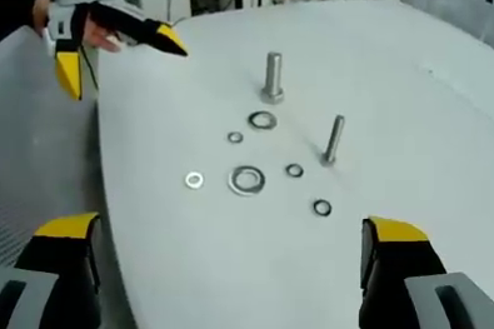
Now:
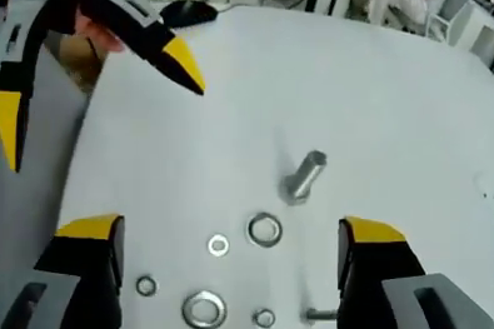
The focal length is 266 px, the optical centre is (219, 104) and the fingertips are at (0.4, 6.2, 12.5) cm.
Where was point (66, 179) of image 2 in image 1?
[100, 148]
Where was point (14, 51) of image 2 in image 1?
[64, 34]
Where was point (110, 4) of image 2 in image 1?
[115, 10]
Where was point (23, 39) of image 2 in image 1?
[68, 28]
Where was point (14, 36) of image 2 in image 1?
[61, 28]
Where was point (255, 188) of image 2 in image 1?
[243, 101]
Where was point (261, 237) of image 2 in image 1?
[262, 124]
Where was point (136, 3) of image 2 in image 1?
[132, 8]
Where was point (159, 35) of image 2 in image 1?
[152, 25]
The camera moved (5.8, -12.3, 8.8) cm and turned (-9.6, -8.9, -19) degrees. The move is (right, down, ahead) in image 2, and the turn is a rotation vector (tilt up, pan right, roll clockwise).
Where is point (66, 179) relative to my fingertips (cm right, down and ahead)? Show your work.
Same point in image 1: (100, 148)
Lens distortion: too large to triangulate
Depth ≈ 23.2 cm
Right of the camera ≈ -15.6 cm
Down from the camera ≈ 7.7 cm
Offset = (right, down, depth) − fingertips = (-15.6, 7.7, 23.2) − (0.4, 6.2, 12.5) = (-16.0, 1.5, 10.7) cm
Would closing now pinch that exact spot? no
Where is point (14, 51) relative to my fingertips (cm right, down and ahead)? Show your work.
Same point in image 1: (64, 34)
Lens distortion: too large to triangulate
Depth ≈ 13.5 cm
Right of the camera ≈ -13.6 cm
Down from the camera ≈ -3.5 cm
Offset = (right, down, depth) − fingertips = (-13.6, -3.5, 13.5) − (0.4, 6.2, 12.5) = (-14.0, -9.7, 1.0) cm
Would closing now pinch that exact spot? no
